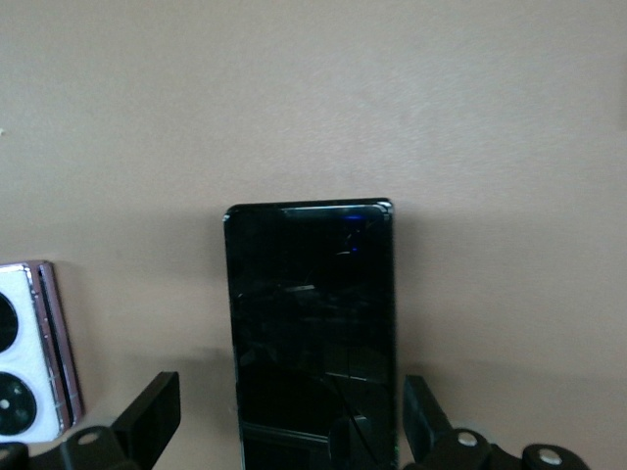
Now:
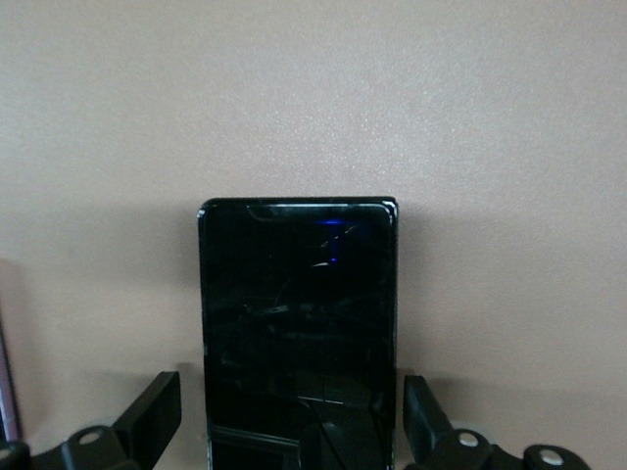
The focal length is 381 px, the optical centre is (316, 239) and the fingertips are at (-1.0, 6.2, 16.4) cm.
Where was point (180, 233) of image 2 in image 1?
[209, 235]
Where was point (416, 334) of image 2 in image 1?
[416, 317]
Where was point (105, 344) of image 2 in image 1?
[149, 331]
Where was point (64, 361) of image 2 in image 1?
[115, 347]
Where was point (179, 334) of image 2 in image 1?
[211, 321]
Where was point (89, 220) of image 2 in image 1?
[133, 227]
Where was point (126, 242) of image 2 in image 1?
[164, 244]
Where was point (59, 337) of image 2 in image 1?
[111, 326]
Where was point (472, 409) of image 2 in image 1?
[476, 396]
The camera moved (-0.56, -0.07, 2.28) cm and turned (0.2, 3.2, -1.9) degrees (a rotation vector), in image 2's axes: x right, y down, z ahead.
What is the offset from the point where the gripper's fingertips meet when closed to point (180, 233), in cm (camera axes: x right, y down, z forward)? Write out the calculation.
Same point in image 1: (209, 235)
Lens distortion: small
Without the rotation = (209, 235) rotated by (-0.2, -3.2, 1.9) degrees = (186, 232)
Parallax in x = 186 - 180 = 6 px, too small to triangulate
Depth by eye ≈ 14.5 cm
Right of the camera = (x - centre x) · depth / focal length = (180 - 316) · 14.5 / 381 = -5.2 cm
Down from the camera = (y - centre y) · depth / focal length = (233 - 239) · 14.5 / 381 = -0.2 cm
From the fingertips = (right, down, depth) - fingertips = (-5.2, -0.2, 14.5) - (-1.0, 6.2, 16.4) = (-4.2, -6.4, -1.9) cm
Is that point where the fingertips would close? no
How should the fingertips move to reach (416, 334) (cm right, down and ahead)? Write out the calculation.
Same point in image 1: (416, 317)
Lens distortion: small
Without the rotation = (416, 317) rotated by (-0.2, -3.2, 1.9) degrees = (391, 320)
Parallax in x = 391 - 416 = -25 px
Pixels from centre = 391 - 316 = 75 px
Depth = (focal length · move right - pixels from centre · move ahead) / parallax = (381 · (-0.56) - 75 · 2.28) / (-25) = (-213.36 - 171) / (-25) = -384.36 / (-25) = 15.4 cm
Right of the camera = (x - centre x) · depth / focal length = (416 - 316) · 15.4 / 381 = 4.0 cm
Down from the camera = (y - centre y) · depth / focal length = (334 - 239) · 15.4 / 381 = 3.8 cm
From the fingertips = (right, down, depth) - fingertips = (4.0, 3.8, 15.4) - (-1.0, 6.2, 16.4) = (5.0, -2.4, -1.0) cm
Is that point where the fingertips would close? no
